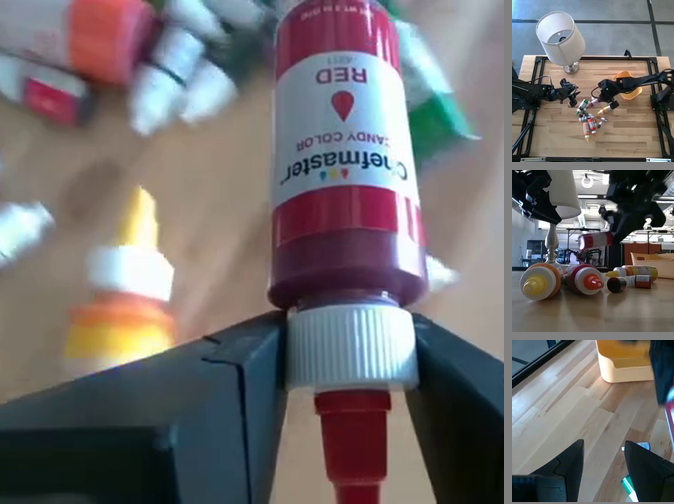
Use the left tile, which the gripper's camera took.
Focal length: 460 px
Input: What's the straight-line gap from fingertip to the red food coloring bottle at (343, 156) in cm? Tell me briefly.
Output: Looks like 4.1 cm.
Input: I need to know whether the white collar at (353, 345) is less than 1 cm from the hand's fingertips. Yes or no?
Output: No
